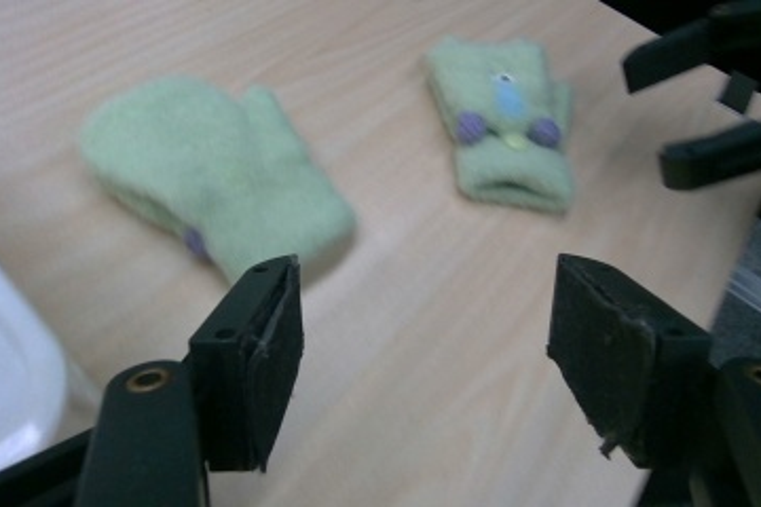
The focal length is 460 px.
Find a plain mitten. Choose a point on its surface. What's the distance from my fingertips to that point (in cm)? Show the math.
Where the fingertips would meet: pixel (432, 284), depth ≈ 11.4 cm
Plain mitten: pixel (214, 191), depth ≈ 19.4 cm
Ahead = object depth − fingertip depth = 19.4 − 11.4 = 8.0 cm
Right of the fingertips ≈ -8.5 cm
Down from the fingertips ≈ -3.4 cm
Straight-line distance = √(ahead² + right² + down²) = √(8.0² + (-8.5)² + (-3.4)²) = 12.2 cm
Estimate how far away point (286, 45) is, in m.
0.270
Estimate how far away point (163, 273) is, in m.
0.184
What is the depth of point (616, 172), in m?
0.263
